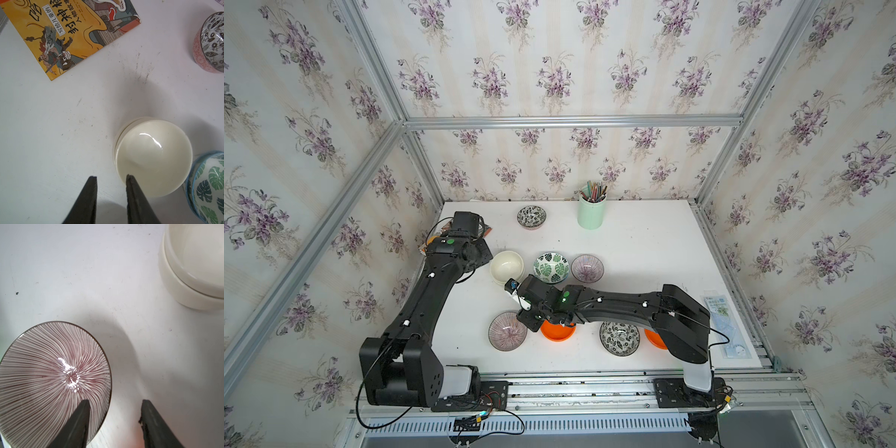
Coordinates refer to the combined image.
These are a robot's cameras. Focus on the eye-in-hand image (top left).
Work out how far left or right the picture book at (71, 35) is from the claw.
(1) left 8 cm
(2) right 8 cm
1
Please report the up or down distance, in the wrist camera image, between the gripper's pointing line and the picture book at (71, 35).
(1) down 10 cm
(2) up 10 cm
2
How far forward until the jaws are level with the picture book at (71, 35)?
(1) 23 cm
(2) 45 cm
(3) 32 cm
(4) 16 cm
1
